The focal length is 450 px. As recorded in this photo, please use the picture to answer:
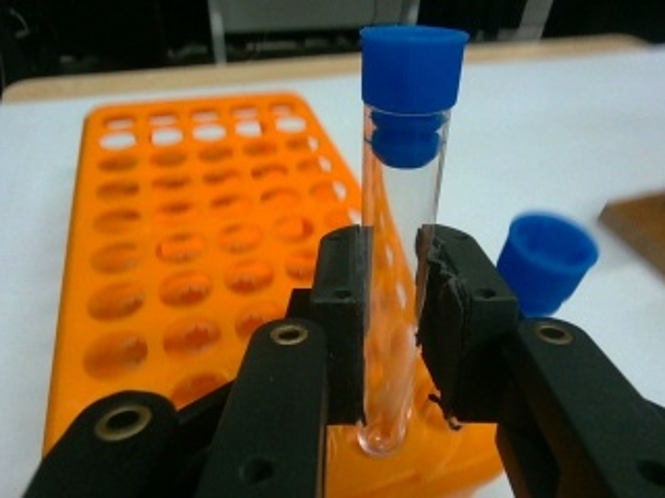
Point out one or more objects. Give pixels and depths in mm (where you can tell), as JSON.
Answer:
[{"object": "blue cap", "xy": [414, 67], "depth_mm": 56}, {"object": "clear tube", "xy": [393, 281]}]

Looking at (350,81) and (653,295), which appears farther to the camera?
(350,81)

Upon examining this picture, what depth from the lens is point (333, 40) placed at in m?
2.194

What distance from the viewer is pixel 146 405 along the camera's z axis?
0.203 ft

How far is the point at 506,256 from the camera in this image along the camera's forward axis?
79 mm

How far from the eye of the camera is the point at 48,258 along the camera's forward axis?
0.238 m

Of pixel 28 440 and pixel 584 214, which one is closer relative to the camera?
pixel 28 440

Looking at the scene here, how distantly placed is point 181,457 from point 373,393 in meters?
0.039

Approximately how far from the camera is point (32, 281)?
227mm

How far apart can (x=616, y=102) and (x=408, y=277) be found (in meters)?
0.467

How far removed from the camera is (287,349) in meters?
0.069

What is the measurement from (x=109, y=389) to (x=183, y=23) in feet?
7.029

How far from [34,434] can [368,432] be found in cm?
14.5

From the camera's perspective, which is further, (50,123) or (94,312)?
(50,123)

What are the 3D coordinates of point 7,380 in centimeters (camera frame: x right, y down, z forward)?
(-13.2, 5.4, 18.7)

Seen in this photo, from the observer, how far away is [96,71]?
1.769 meters

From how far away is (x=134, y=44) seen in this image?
1577 mm

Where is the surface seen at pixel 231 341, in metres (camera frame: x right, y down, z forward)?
(-0.033, 0.030, 0.148)
